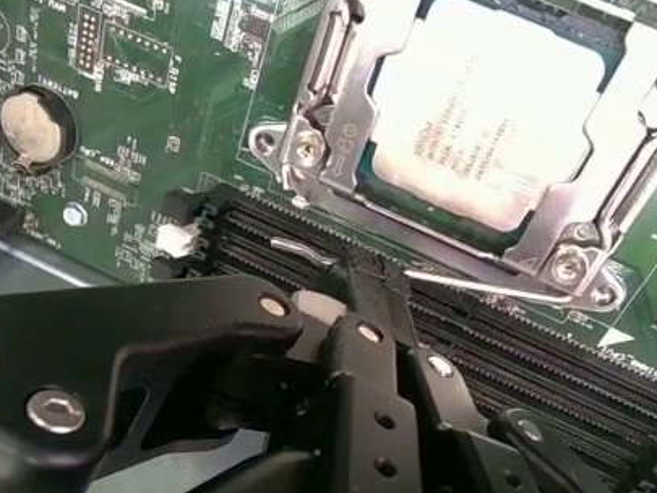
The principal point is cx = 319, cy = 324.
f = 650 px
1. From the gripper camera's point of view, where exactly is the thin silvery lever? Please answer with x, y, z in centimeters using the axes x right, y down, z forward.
(4.7, -0.9, 16.6)
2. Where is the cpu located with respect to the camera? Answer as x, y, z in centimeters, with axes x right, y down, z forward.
(3.8, -4.8, 13.9)
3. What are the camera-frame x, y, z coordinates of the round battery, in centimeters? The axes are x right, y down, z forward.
(-8.0, -5.6, 18.0)
